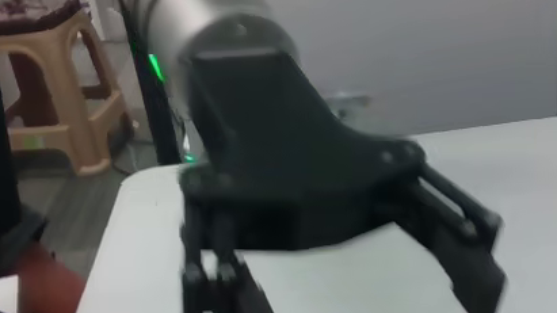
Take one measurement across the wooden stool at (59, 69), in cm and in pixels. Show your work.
Real span ~ 47.2 cm
Opposite edges: (48, 4), (78, 173)
Span in pixels = sqrt((78 - 48)**2 + (173 - 4)**2) = 172 px
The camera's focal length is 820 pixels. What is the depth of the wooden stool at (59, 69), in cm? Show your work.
Distance = focal length * real span / span in pixels = 820 * 47.2 / 172 = 225.0 cm
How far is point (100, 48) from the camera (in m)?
2.463
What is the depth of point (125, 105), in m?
2.546
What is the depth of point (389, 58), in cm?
79.9
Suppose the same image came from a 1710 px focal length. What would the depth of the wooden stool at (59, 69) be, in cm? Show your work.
Distance = focal length * real span / span in pixels = 1710 * 47.2 / 172 = 469.3 cm
